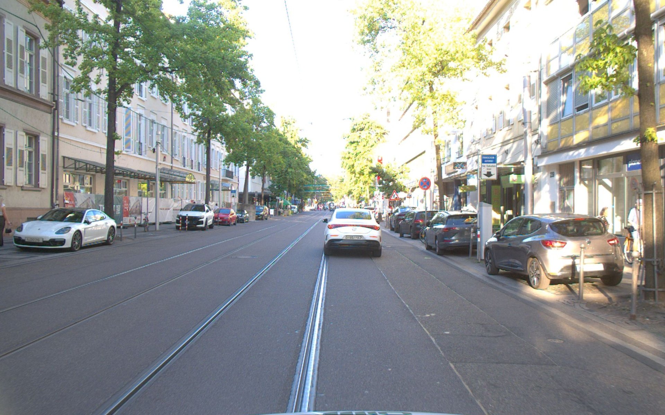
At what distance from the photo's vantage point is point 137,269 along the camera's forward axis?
13.7 meters

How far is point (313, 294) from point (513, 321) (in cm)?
354

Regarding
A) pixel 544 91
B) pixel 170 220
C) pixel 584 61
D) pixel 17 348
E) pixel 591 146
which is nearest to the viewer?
pixel 17 348

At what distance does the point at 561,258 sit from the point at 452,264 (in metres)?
5.46

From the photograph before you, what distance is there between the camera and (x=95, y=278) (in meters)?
12.1

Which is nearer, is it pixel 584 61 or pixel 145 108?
pixel 584 61

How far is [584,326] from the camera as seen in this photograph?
757 centimetres

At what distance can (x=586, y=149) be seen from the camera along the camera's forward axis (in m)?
18.9

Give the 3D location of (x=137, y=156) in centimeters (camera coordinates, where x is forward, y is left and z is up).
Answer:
(4011, 1438, 326)

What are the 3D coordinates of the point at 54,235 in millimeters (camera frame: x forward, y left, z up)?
(18712, 9477, -1011)

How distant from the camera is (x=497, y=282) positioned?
1232 centimetres

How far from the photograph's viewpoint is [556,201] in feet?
73.1

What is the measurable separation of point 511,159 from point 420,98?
6.30m

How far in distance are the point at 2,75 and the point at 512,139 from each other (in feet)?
76.3

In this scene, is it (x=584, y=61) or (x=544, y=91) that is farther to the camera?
(x=544, y=91)

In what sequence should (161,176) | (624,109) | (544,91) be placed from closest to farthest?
1. (624,109)
2. (544,91)
3. (161,176)

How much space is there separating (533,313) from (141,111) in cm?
3806

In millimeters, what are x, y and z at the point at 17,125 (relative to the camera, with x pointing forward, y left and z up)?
(25056, 14375, 3347)

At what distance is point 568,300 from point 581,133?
1212cm

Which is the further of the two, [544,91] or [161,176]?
[161,176]

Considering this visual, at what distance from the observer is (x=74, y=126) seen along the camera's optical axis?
30461 millimetres

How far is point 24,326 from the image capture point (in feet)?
24.0

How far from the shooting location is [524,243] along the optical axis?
38.1ft
